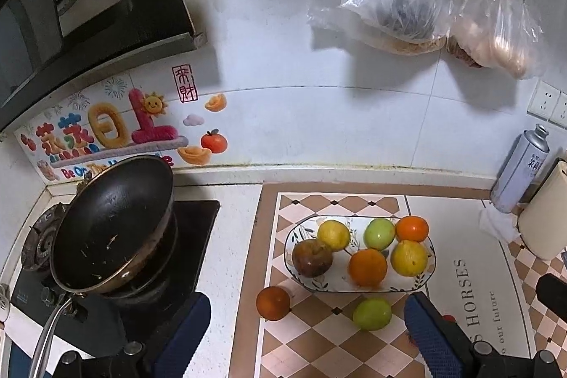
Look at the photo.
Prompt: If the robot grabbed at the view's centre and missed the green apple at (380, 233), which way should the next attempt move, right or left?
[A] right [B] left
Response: A

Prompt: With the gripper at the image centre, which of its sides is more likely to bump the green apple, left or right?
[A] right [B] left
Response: A

